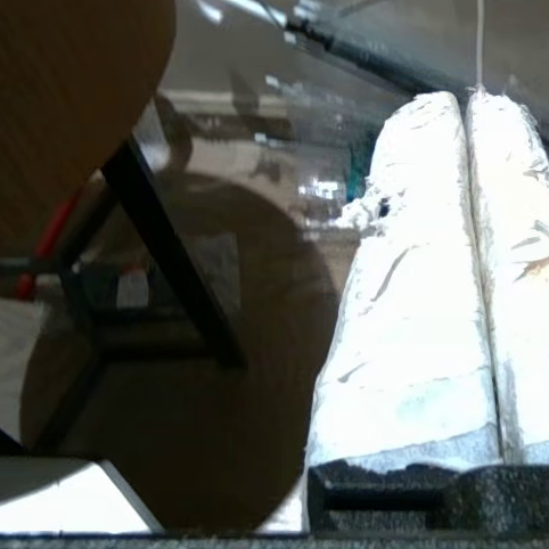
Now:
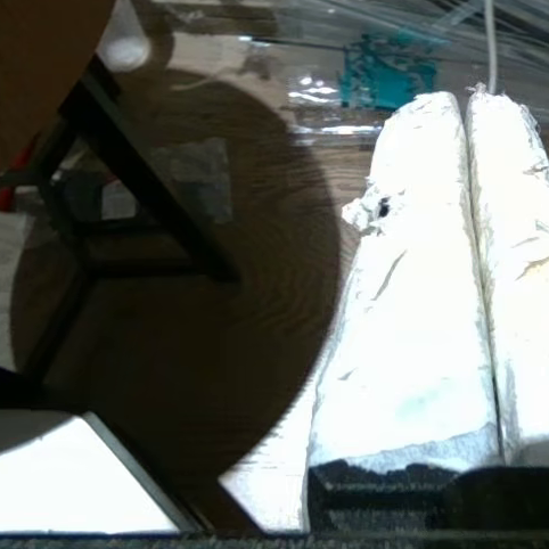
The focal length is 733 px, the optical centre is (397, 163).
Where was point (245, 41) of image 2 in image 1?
[259, 143]
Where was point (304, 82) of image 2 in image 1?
[312, 180]
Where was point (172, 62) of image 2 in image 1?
[189, 166]
